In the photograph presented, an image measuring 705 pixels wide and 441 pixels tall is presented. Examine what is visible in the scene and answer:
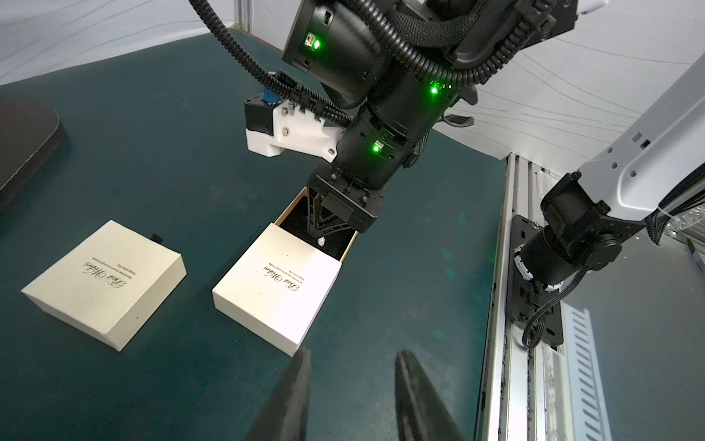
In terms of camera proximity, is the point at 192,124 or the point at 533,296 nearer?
the point at 533,296

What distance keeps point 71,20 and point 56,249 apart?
15.17 inches

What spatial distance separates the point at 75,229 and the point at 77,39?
1.179 ft

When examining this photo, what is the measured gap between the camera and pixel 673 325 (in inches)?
16.53

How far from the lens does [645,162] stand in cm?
26.2

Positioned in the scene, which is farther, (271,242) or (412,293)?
(412,293)

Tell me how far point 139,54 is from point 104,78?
9.2 centimetres

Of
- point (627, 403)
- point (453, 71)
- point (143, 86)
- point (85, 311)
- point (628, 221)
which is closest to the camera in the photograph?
point (453, 71)

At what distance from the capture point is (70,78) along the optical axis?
1.406ft

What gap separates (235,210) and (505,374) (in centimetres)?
35.8

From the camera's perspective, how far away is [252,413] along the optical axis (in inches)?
9.68

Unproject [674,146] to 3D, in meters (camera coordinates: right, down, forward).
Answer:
(0.283, -0.061, 0.246)

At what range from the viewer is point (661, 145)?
251 millimetres

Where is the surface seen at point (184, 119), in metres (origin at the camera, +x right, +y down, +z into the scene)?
(-0.257, -0.144, 0.434)

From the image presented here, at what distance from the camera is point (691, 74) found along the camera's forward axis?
236 millimetres

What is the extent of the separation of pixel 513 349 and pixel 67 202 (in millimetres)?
520

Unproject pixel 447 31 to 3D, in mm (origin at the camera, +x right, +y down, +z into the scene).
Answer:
(53, -99, 154)

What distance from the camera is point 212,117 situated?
45.3 centimetres

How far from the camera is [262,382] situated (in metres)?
0.260

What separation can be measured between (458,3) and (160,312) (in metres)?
0.328

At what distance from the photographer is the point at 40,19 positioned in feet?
1.335

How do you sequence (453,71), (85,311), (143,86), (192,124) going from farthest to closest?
(143,86)
(192,124)
(85,311)
(453,71)

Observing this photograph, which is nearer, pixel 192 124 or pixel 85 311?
pixel 85 311
